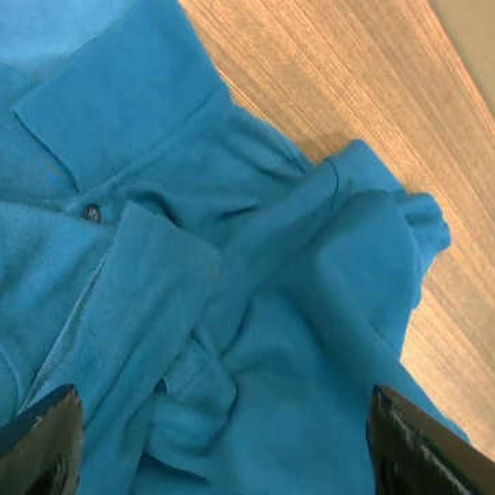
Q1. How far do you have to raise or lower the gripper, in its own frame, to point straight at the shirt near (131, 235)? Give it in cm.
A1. Down: 2.7 centimeters

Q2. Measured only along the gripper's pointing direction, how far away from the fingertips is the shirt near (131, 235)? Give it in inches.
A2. 5.8 inches

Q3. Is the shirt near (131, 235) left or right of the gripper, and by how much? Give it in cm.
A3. Left: 5.2 centimeters

